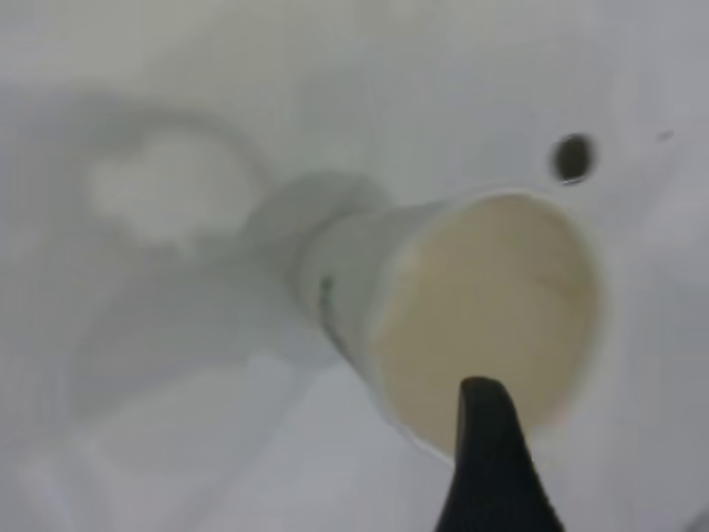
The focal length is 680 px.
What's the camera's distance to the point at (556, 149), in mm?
It's roughly 362 millimetres from the lens.
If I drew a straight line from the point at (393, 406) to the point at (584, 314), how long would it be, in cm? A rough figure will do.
It comes to 7 centimetres.
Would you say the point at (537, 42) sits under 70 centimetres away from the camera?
Yes
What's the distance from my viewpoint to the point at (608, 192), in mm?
Its depth is about 380 millimetres.
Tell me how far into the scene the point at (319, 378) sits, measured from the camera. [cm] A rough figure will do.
I'd estimate 33 centimetres.
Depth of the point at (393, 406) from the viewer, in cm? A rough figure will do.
About 22 centimetres from the camera.
